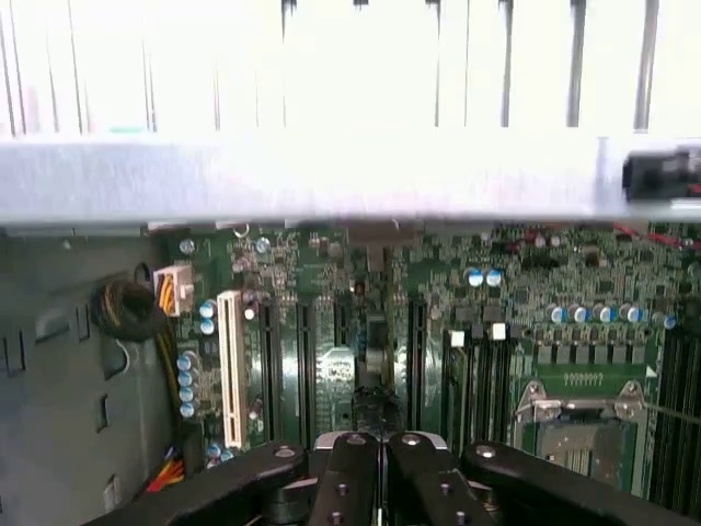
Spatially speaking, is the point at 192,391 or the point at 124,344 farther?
the point at 192,391

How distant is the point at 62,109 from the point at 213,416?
19.4 cm

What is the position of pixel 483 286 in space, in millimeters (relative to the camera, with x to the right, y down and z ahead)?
(73, 10, 236)

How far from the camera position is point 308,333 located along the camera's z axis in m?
0.240

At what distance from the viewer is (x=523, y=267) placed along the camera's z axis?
9.20 inches

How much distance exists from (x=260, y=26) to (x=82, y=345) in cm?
18.6

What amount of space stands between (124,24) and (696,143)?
26.9 centimetres

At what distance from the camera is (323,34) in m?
0.237

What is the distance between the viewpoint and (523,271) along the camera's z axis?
0.234 metres

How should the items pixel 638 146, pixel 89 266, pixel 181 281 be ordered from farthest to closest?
pixel 181 281
pixel 89 266
pixel 638 146

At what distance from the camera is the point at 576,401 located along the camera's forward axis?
0.787 ft

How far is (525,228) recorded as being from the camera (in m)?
0.229

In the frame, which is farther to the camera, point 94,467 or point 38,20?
point 38,20

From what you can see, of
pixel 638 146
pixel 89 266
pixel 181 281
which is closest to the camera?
pixel 638 146

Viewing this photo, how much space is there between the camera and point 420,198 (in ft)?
0.270

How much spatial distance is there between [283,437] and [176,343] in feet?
0.266

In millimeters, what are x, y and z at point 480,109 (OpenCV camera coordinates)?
(74, -90, 243)

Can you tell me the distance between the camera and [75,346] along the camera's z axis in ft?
0.554

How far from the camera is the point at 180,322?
0.789 ft

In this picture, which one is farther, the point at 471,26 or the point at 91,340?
the point at 471,26

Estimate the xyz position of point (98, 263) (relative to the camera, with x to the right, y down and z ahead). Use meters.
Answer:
(-0.108, -0.002, 0.184)

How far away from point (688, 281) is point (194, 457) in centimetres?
28.8

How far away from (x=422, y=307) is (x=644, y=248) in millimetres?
125
